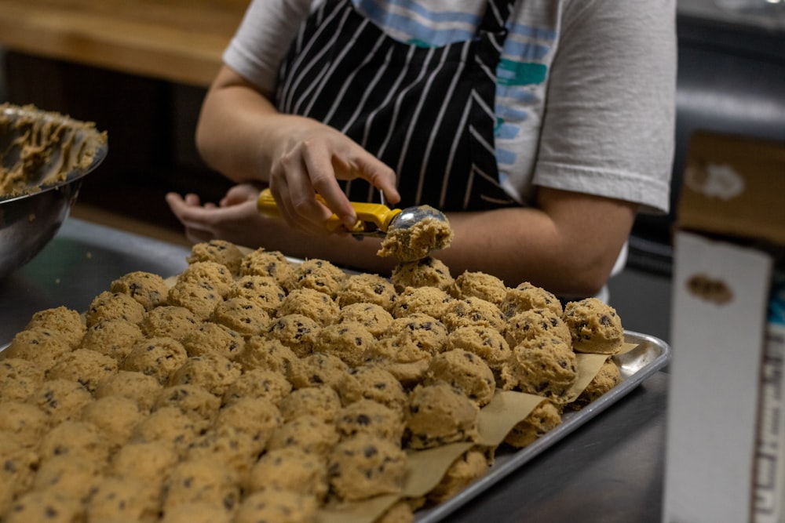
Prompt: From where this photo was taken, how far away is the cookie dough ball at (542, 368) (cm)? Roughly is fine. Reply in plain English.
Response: About 90cm.

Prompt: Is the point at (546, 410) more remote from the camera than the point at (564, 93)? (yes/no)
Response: no

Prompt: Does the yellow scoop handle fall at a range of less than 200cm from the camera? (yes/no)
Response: yes

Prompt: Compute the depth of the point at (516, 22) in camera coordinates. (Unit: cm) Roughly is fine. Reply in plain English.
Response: That's 118cm.

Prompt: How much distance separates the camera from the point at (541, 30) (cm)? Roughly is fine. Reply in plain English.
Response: Approximately 117cm.

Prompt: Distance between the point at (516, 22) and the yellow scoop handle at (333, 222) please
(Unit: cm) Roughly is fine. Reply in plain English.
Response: Close to 27cm.

